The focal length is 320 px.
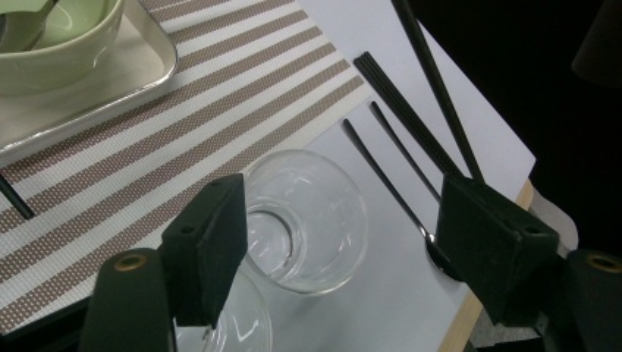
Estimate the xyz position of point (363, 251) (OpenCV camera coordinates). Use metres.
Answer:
(0.028, 0.040, 0.166)

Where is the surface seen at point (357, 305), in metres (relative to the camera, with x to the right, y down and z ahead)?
(0.037, 0.101, 0.245)

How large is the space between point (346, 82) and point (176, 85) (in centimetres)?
16.5

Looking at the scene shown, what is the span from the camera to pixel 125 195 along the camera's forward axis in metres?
0.20

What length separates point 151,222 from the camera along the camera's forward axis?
0.20m

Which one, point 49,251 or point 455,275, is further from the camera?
point 455,275

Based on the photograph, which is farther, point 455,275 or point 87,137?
point 455,275

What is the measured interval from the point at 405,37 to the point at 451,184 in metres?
0.36

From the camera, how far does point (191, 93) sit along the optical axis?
24.6 cm

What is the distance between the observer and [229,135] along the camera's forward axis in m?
0.25

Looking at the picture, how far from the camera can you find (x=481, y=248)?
8.1cm

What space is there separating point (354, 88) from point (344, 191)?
0.17m

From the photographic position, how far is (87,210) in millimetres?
190

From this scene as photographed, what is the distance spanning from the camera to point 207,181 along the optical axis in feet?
0.75

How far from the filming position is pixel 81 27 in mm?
207

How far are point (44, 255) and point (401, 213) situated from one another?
0.861 ft
